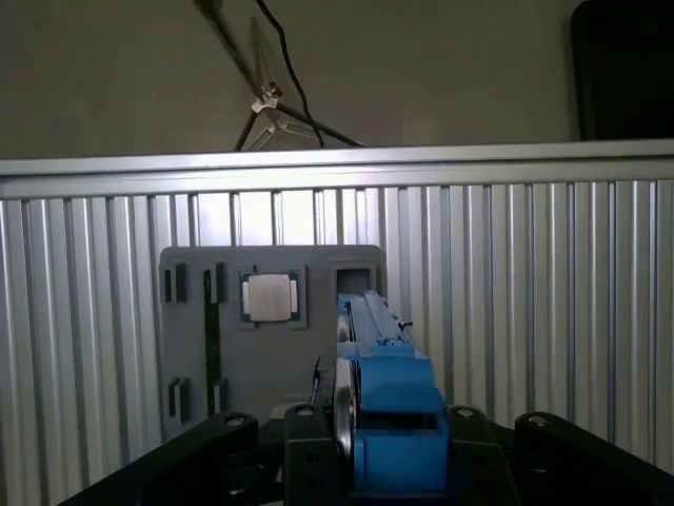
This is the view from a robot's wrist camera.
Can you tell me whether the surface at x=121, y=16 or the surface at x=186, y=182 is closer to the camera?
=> the surface at x=186, y=182
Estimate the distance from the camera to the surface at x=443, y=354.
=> around 396 millimetres
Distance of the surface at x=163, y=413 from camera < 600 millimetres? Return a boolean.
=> true
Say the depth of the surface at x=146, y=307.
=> around 393 millimetres
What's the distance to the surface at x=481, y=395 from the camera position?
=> around 397 millimetres
